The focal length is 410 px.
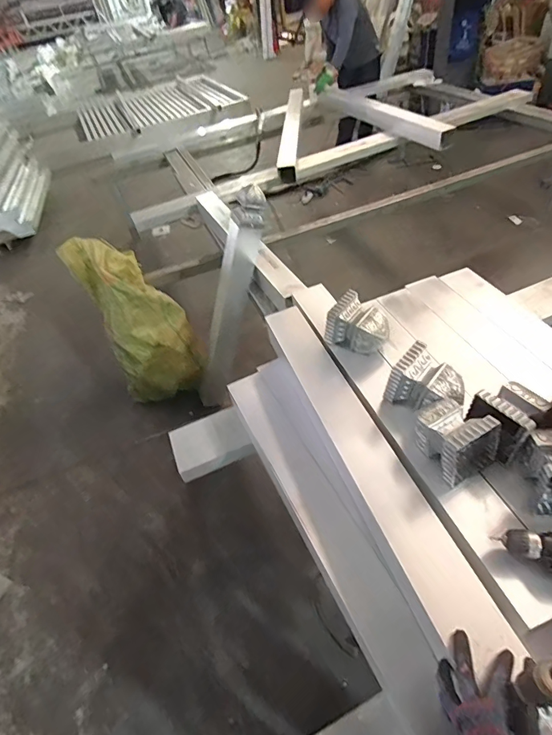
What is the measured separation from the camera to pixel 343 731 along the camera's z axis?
0.691m

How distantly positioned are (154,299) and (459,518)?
4.545ft

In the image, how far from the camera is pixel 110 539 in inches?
62.57

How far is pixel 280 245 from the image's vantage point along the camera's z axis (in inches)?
108.33

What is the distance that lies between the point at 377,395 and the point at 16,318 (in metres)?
2.424

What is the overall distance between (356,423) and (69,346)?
2.025 metres

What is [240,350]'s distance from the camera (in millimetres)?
1796

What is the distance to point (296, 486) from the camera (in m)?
0.902

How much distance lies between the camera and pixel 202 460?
108.8 centimetres

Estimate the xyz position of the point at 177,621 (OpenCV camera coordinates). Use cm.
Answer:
(-32.3, 83.5, 135.2)

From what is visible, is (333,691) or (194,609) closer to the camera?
(333,691)

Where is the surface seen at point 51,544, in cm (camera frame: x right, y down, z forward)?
(-86.2, 68.2, 158.3)

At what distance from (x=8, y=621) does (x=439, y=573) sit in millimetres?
1477

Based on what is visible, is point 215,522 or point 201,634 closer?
point 201,634

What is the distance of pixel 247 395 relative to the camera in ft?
3.574

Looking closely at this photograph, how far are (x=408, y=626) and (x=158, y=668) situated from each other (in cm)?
95.9

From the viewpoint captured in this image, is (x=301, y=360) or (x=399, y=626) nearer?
(x=399, y=626)

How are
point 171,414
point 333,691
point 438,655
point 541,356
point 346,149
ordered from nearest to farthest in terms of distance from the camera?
point 438,655 < point 541,356 < point 333,691 < point 171,414 < point 346,149

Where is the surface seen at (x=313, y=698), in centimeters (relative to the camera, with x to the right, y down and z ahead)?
(11.0, 97.3, 121.1)

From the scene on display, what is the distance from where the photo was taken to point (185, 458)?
3.597 feet

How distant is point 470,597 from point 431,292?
29.87 inches

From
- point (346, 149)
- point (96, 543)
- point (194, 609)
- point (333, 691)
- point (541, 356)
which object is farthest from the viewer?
point (346, 149)

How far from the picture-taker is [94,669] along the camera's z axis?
1.299 metres
